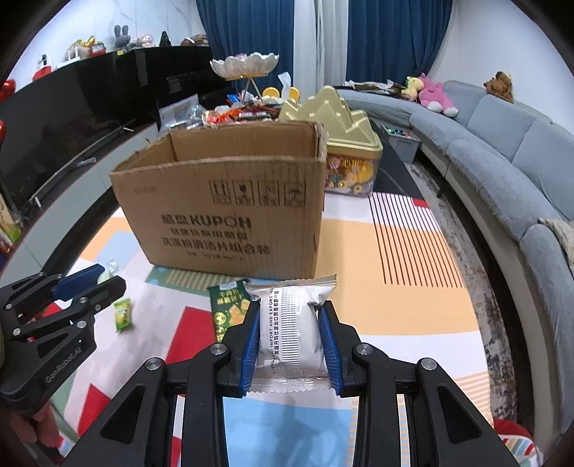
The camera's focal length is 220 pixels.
Prompt: What's the depth of pixel 430,138 in this frame?
Response: About 1.09 m

Prompt: How far off is pixel 219,169 from whoever took this picture?
Response: About 0.16 m

Prompt: From where this photo was taken, how far away is pixel 387,89?
Response: About 1.53 m

Prompt: What's the depth of pixel 398,373 in this frame?
Response: About 0.06 m

Prompt: Tell me the distance from the camera to pixel 191,143.
Response: About 0.28 m

Prompt: how far pixel 430,138 from pixel 387,89
Response: About 0.89 m

Prompt: What depth does the camera see pixel 168,157 at?
Response: About 0.28 m

